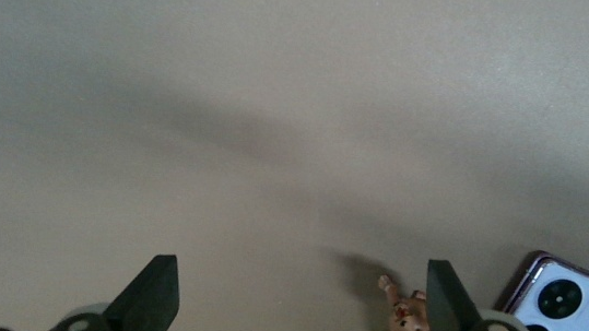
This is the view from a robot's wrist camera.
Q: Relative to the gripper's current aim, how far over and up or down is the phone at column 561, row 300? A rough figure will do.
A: right: 17 cm; down: 7 cm
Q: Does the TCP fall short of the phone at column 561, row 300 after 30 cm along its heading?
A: no
